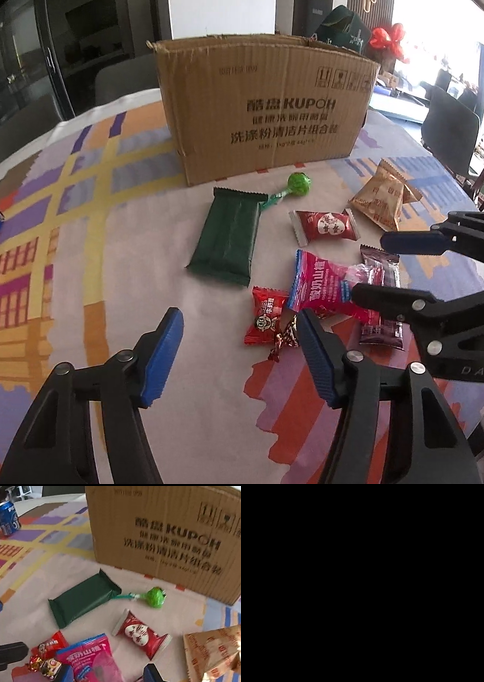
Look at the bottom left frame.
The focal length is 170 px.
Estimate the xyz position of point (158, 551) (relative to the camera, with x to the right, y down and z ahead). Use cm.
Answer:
(4.9, -4.3, 21.2)

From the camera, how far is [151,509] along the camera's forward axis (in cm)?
17.5

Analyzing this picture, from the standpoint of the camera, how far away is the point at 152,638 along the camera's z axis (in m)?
0.158

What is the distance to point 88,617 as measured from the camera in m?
0.200

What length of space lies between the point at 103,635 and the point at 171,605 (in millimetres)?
99

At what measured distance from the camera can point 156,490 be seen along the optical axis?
0.156 metres

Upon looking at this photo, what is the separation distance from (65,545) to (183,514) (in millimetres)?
247

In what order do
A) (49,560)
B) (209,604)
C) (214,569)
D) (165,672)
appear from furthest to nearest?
1. (49,560)
2. (209,604)
3. (214,569)
4. (165,672)

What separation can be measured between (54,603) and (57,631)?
0.140ft

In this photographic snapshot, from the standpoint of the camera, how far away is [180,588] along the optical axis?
234 millimetres

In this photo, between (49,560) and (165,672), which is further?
(49,560)

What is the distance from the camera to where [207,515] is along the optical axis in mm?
149

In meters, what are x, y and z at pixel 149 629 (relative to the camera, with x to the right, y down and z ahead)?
(0.030, 0.046, 0.166)

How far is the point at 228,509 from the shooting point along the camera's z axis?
132mm

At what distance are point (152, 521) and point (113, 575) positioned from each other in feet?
0.340

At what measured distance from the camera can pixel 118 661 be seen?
159mm

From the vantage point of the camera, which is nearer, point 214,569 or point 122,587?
point 214,569

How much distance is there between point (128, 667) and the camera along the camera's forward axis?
154 mm

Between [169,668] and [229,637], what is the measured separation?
0.236ft

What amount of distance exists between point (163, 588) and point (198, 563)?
64 millimetres

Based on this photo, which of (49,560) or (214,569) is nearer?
(214,569)

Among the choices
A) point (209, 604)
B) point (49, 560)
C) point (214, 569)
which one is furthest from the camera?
point (49, 560)

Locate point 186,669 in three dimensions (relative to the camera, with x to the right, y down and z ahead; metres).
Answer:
(0.072, 0.086, 0.151)
